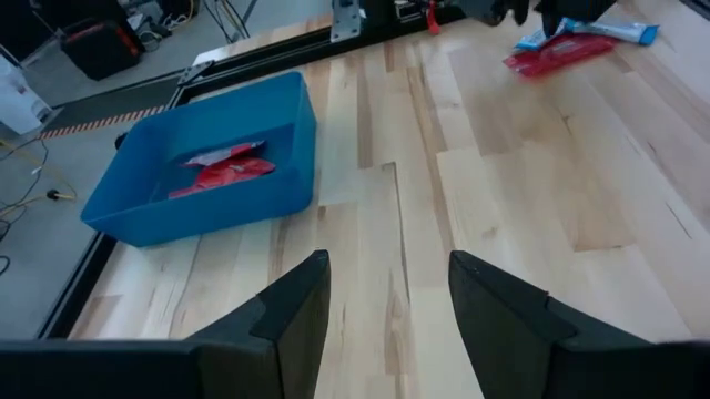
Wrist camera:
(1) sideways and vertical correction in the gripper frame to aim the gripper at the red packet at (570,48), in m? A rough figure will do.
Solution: To center the red packet at (570,48) on the tool axis, the gripper moves 0.24 m right and 0.08 m up.
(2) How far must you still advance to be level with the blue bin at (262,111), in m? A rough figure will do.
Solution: 0.40 m ahead.
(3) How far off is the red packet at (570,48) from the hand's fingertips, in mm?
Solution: approx 439 mm
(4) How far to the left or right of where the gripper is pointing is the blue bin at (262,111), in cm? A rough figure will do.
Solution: Roughly 14 cm left for the blue bin at (262,111).
